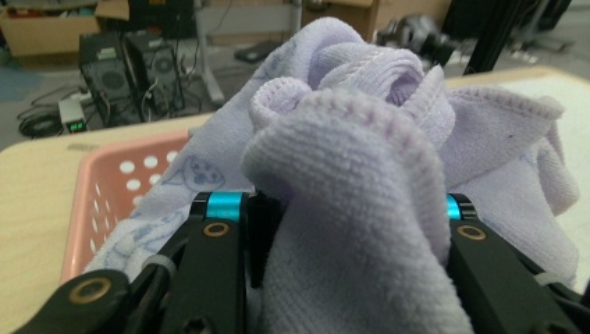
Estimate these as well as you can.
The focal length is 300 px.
**What's the camera depth reading for the towel at pixel (361, 209)? Answer in centimetres. Leave out the unit.**
5.6

**Which is further off, point (138, 60) or point (24, 212)?**
point (138, 60)

**Of the two, point (535, 217) and point (13, 103), which is closest to the camera?**
point (535, 217)

**Is point (174, 63) farther from the camera than point (156, 14), or is it the other way around?**
point (156, 14)

